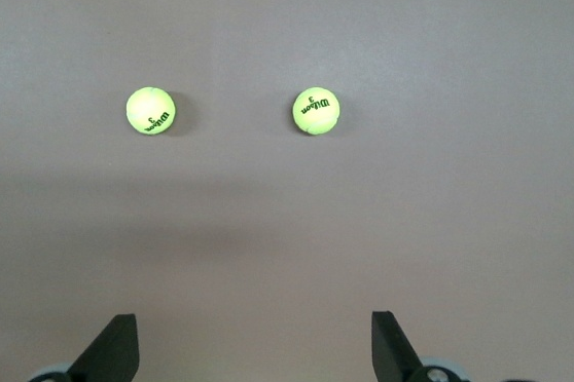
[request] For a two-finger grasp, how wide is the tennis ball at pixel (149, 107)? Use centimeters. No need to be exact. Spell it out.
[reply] seven centimetres
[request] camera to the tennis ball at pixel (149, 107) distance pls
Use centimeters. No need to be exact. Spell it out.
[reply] fifty-five centimetres
